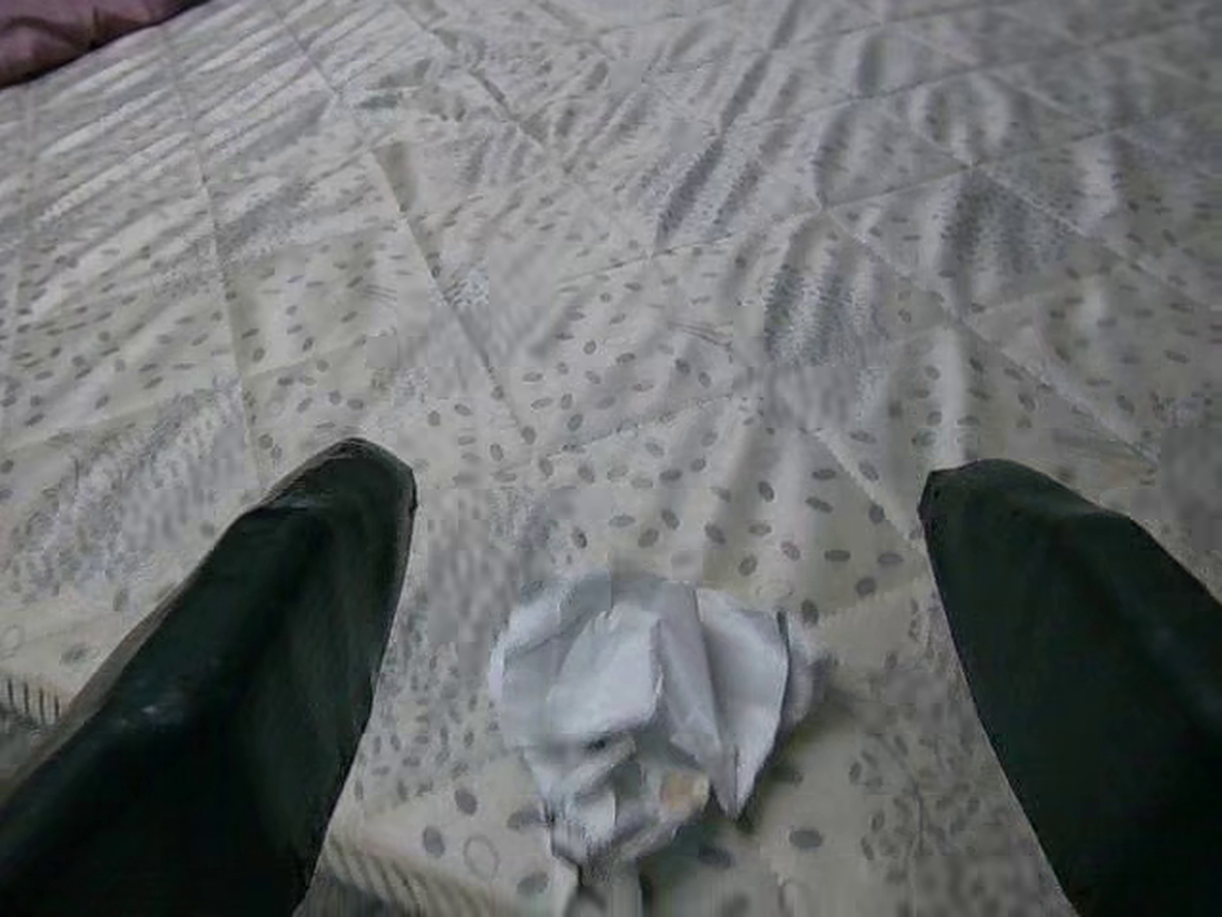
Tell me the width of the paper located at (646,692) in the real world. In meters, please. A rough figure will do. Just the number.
0.07
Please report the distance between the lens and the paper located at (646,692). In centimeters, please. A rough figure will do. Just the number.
18
